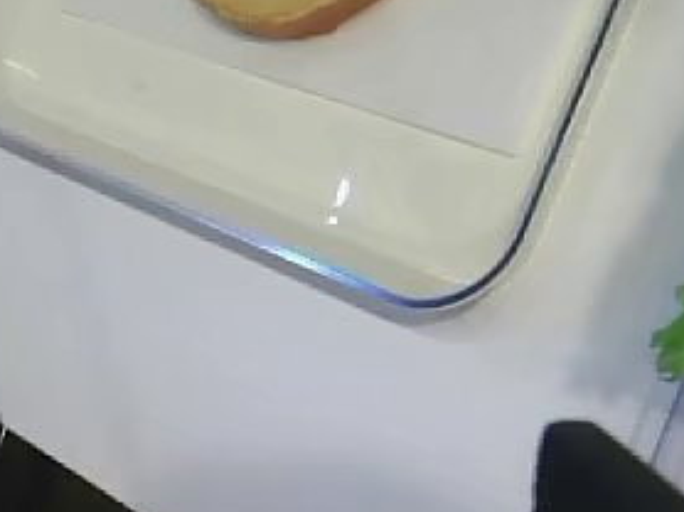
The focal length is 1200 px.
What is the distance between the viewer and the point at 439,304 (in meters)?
0.310

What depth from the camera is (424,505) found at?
33.2 cm

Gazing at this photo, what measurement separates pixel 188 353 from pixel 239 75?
0.304ft

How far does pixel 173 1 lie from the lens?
41.6 centimetres

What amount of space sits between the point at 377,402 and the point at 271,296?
51mm

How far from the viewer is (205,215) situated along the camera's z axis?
380 mm

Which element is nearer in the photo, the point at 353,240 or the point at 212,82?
the point at 353,240

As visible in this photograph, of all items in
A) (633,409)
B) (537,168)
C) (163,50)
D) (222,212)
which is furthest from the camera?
(163,50)

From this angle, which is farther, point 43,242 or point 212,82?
point 43,242

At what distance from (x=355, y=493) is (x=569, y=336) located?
7.7 centimetres

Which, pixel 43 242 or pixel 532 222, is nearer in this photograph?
pixel 532 222

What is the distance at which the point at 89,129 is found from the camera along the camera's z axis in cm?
42.7

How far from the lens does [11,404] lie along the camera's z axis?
1.390 feet

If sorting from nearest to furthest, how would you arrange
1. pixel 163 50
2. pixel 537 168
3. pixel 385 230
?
pixel 537 168
pixel 385 230
pixel 163 50

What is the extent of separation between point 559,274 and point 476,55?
0.228ft

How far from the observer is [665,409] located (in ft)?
0.991

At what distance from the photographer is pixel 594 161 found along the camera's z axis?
12.83 inches

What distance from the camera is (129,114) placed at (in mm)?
418

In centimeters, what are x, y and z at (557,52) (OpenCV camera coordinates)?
(5.9, -5.6, 33.4)

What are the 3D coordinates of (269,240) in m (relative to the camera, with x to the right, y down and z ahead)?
(-0.022, -0.005, 0.370)

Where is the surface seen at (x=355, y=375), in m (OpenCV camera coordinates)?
(0.004, 0.035, 0.351)

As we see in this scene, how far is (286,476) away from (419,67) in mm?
128

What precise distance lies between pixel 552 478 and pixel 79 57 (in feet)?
1.164
